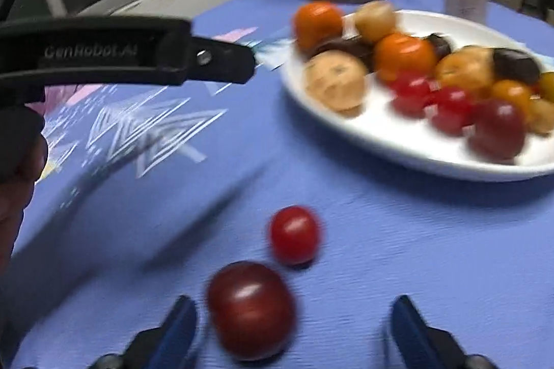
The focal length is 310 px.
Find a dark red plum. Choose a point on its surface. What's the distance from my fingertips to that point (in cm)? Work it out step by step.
Where the fingertips would meet: at (295, 306), depth ≈ 12.9 cm
Dark red plum: at (252, 311), depth ≈ 10.9 cm
Forward = object depth - fingertip depth = 10.9 - 12.9 = -2.0 cm
Right of the fingertips ≈ -1.5 cm
Down from the fingertips ≈ -0.4 cm
Straight-line distance = √(forward² + right² + down²) = √((-2.0)² + (-1.5)² + (-0.4)²) = 2.5 cm
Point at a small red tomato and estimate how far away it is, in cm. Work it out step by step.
Position in the image: (295, 235)
Edge pixels: (295, 205), (295, 268)
Size in pixels = 268 - 205 = 63 px
True size ≈ 3.0 cm
Distance = focal length × true size / size in pixels = 310 × 3.0 / 63 = 14.8 cm
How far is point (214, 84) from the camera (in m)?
0.280
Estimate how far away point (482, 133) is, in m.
0.161
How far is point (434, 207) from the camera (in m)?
0.165
